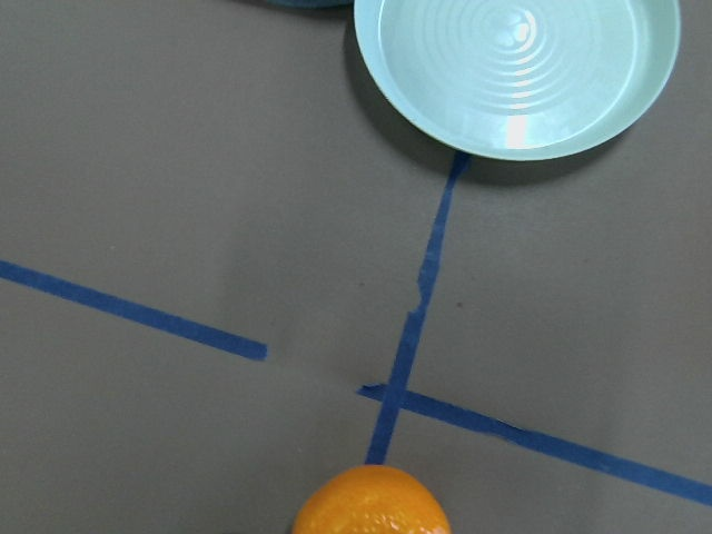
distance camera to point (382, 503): 221mm
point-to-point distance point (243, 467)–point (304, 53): 242mm
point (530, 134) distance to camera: 293mm
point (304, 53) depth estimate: 316mm
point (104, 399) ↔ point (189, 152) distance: 147mm
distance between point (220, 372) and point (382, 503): 112mm
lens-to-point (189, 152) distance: 304mm
